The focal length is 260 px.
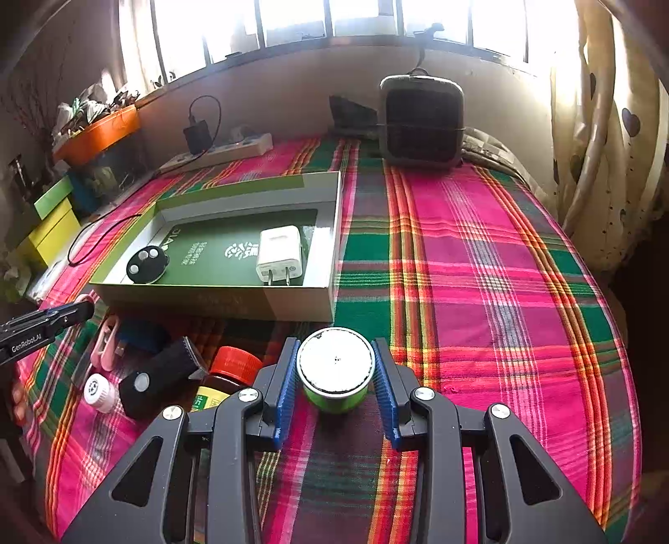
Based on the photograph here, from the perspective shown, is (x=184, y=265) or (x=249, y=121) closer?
(x=184, y=265)

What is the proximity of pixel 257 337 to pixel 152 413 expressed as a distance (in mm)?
91

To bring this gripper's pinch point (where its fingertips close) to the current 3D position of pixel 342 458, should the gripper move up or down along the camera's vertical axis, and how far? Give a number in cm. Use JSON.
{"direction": "down", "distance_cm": 5.2}

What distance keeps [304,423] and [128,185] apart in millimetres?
707

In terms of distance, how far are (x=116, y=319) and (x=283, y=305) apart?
0.508ft

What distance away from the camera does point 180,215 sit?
275 mm

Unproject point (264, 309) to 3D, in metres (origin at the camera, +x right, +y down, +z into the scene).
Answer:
(-0.044, 0.018, 0.158)

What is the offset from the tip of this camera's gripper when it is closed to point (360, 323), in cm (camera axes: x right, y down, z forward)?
(1.6, -1.0, 3.2)

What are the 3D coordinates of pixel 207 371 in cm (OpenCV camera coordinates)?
(-7.6, 5.5, 13.6)

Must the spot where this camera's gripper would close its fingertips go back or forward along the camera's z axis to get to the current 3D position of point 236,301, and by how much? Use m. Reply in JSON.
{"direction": "forward", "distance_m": 0.026}

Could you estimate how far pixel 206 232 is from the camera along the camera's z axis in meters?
0.249

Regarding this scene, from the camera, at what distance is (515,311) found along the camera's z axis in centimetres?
15.1

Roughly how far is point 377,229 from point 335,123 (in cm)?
35.0

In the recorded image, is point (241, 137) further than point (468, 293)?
Yes

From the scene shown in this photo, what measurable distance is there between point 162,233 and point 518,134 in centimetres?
65.9

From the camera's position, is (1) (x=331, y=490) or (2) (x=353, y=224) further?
(2) (x=353, y=224)

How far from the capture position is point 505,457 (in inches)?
1.69

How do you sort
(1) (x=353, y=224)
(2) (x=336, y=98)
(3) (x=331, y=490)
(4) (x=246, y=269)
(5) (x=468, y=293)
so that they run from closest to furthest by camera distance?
(3) (x=331, y=490) → (5) (x=468, y=293) → (4) (x=246, y=269) → (1) (x=353, y=224) → (2) (x=336, y=98)

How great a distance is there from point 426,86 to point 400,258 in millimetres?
232

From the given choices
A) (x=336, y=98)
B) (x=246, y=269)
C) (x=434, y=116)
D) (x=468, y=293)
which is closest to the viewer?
(x=468, y=293)

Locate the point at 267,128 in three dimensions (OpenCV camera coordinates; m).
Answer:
(-0.141, -0.329, 0.472)

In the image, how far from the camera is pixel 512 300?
15.8 cm

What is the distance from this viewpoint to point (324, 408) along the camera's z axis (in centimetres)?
11.5

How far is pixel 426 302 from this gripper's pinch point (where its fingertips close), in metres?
0.076

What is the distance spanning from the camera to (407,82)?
238 millimetres

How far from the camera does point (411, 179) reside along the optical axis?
295mm

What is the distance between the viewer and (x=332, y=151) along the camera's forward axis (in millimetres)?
388
